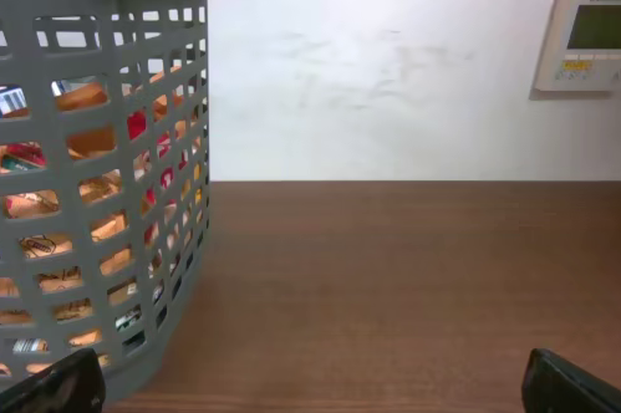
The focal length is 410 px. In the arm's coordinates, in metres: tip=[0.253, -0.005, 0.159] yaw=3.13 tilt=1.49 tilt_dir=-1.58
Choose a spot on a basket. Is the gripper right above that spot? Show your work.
Basket: pixel (67, 224)
Going straight down, the gripper lands: below the picture
Error right in the picture ≈ -0.120 m
Error up in the picture ≈ 0.102 m
Picture right, in the arm's axes = (cos(yaw), sin(yaw)) = (cos(3.13), sin(3.13)) = (-1.000, 0.012)
Picture up, in the arm's axes = (-sin(yaw), cos(yaw)) = (-0.012, -1.000)
Move = error right × picture right + error up × picture up = -0.120 × (-1.000, 0.012) + 0.102 × (-0.012, -1.000) = (0.119, -0.103) m
Target = tip + move = (0.253, -0.005) + (0.119, -0.103) = (0.372, -0.108) m
Length of the move = √(0.119² + (-0.103)²) = 0.157 m
Lined up (within 0.02 m)? 0.157 ≥ 0.02, so no
